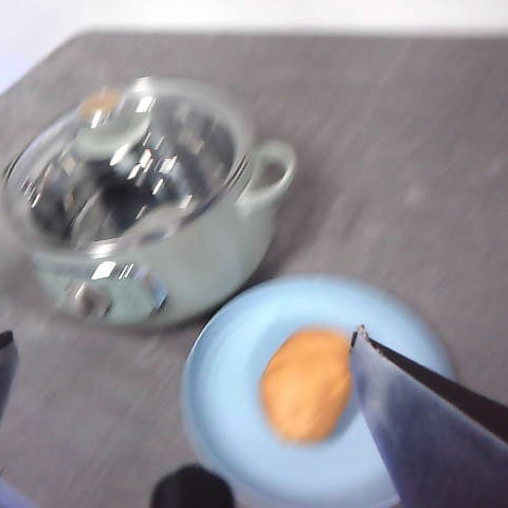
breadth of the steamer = 226 millimetres
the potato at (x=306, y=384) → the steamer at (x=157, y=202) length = 281 millimetres
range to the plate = 384 millimetres
